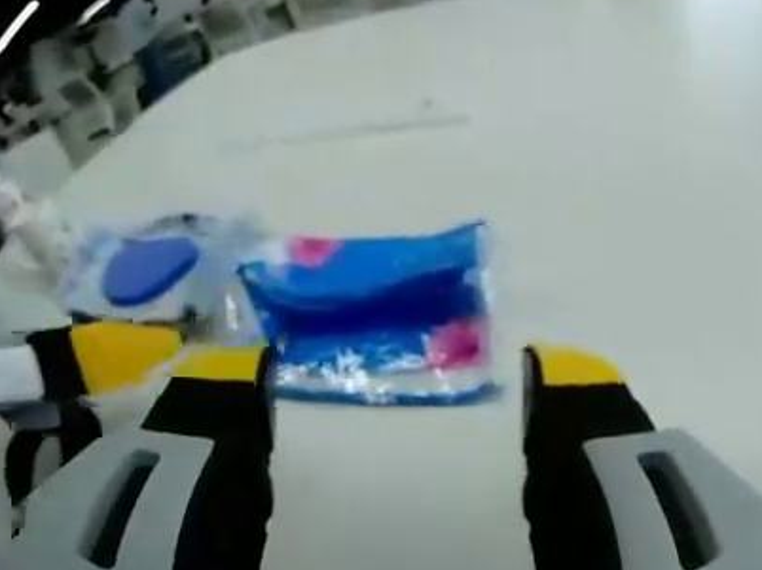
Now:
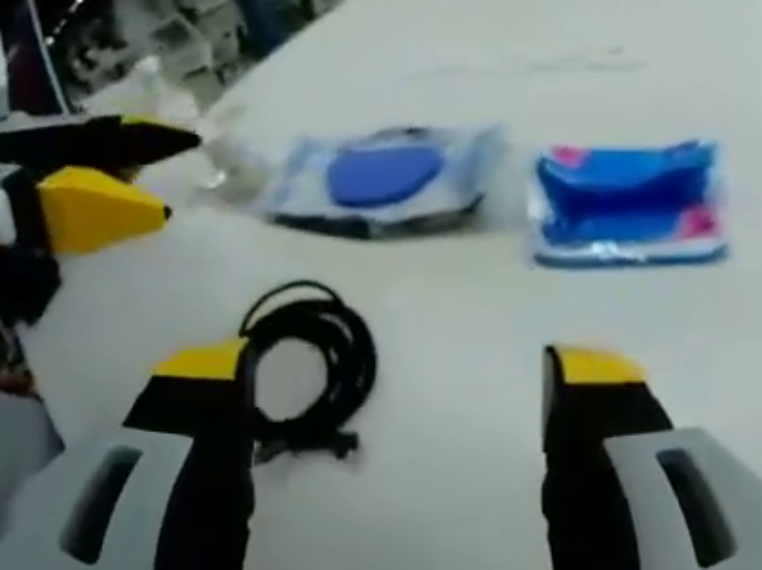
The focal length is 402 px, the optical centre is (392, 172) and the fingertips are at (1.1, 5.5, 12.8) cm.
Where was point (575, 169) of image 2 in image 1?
[311, 270]
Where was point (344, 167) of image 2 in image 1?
[119, 260]
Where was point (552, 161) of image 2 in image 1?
[274, 265]
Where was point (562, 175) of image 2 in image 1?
[269, 288]
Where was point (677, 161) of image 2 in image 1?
[434, 259]
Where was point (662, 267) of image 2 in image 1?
[410, 409]
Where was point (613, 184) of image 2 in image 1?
[340, 296]
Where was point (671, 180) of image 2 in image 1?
[423, 286]
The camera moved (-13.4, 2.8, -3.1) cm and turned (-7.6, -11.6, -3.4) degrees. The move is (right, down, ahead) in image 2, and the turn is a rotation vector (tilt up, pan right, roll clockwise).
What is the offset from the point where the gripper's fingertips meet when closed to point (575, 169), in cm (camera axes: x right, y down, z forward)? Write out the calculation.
Same point in image 1: (311, 270)
Lens distortion: too large to triangulate
Estimated depth: about 28.0 cm
Right of the camera: about 13.7 cm
Down from the camera: about -0.2 cm
From the fingertips = (right, down, depth) - fingertips = (13.7, -0.2, 28.0) - (1.1, 5.5, 12.8) = (12.6, -5.7, 15.2) cm
Would closing now pinch that exact spot? no
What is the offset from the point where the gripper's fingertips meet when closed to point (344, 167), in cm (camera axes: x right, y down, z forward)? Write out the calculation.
Same point in image 1: (119, 260)
Lens distortion: too large to triangulate
Estimated depth: about 37.3 cm
Right of the camera = (x - centre x) * depth / focal length = (344 - 392) * 37.3 / 402 = -4.5 cm
Down from the camera = (y - centre y) * depth / focal length = (167 - 172) * 37.3 / 402 = -0.5 cm
From the fingertips = (right, down, depth) - fingertips = (-4.5, -0.5, 37.3) - (1.1, 5.5, 12.8) = (-5.6, -6.0, 24.5) cm
Would closing now pinch that exact spot? no
